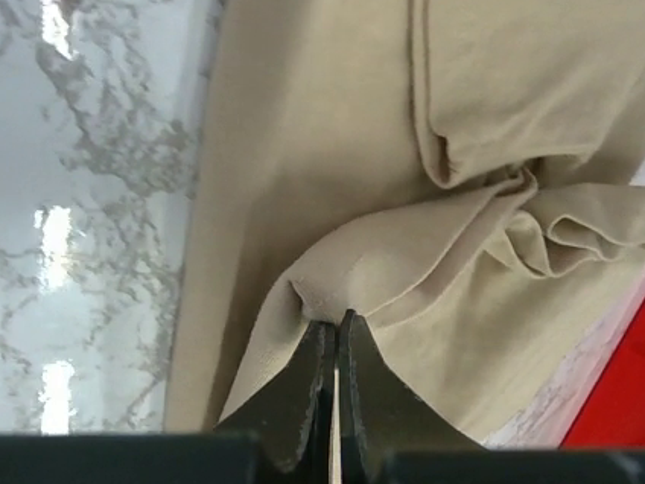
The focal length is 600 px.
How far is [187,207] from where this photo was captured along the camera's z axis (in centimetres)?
16.1

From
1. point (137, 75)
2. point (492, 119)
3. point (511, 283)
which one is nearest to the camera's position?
point (137, 75)

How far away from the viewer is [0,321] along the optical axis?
14.5 cm

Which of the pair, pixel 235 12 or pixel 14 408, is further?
pixel 14 408

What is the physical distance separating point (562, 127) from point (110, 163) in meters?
0.160

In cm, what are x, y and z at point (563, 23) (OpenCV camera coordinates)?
(8.2, -7.4, 20.0)

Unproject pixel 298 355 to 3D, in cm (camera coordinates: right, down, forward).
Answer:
(-0.4, 2.1, 11.2)

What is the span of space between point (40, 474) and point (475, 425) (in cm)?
27.2

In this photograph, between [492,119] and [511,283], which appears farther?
[511,283]

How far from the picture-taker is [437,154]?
19.5cm

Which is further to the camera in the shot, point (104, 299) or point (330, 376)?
point (104, 299)

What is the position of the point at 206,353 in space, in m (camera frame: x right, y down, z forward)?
(-0.036, 0.034, 0.184)

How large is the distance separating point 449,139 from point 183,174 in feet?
0.283

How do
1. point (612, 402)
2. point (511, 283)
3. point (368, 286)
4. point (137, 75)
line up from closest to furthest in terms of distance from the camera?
point (137, 75)
point (368, 286)
point (511, 283)
point (612, 402)

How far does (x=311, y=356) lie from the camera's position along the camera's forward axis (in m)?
0.111

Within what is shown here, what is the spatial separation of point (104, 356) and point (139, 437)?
147 mm

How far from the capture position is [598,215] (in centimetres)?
23.8

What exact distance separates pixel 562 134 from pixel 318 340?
146 mm

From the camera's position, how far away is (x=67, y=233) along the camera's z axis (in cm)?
14.5

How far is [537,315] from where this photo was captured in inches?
10.21

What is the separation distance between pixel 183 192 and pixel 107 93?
0.111ft

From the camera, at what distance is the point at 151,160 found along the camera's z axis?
0.148 m

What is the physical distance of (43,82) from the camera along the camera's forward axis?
0.407 ft
